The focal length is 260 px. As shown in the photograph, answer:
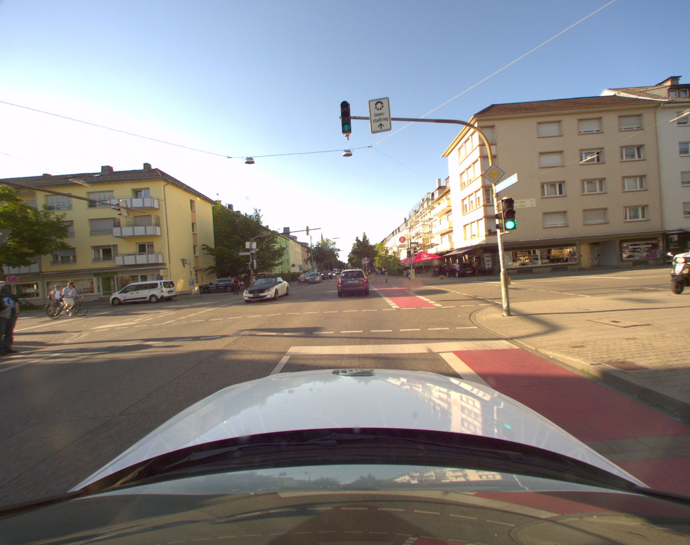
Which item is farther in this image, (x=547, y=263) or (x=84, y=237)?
(x=84, y=237)

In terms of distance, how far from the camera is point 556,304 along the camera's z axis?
26.4ft

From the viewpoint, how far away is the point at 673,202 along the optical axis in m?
23.7

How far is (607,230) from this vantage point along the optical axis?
2376 cm

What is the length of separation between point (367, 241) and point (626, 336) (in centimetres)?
3894

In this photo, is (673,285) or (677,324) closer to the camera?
(677,324)

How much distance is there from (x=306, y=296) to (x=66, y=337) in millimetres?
9825

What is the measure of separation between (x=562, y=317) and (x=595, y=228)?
2515 centimetres

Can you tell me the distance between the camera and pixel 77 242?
1041 inches

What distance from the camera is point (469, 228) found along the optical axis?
2749 cm

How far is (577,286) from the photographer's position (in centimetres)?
1196

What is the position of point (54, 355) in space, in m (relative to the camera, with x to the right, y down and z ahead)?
(-6.87, 1.94, 6.00)

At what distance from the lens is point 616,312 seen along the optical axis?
6358 millimetres

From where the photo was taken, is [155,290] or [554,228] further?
[554,228]

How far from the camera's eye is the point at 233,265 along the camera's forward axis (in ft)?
99.6

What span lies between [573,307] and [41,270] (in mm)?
42520

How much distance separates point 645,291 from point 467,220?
18927 mm

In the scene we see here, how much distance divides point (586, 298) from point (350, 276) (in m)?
9.12

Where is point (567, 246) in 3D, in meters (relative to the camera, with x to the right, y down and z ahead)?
(19.90, -2.24, 23.58)

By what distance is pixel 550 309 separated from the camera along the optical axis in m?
7.25

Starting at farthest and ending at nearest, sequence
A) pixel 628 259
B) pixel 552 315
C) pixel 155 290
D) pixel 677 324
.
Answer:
pixel 628 259
pixel 155 290
pixel 552 315
pixel 677 324

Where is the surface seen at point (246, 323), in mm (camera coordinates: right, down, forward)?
(-3113, 1574, 7785)

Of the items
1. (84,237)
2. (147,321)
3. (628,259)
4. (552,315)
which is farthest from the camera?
(84,237)
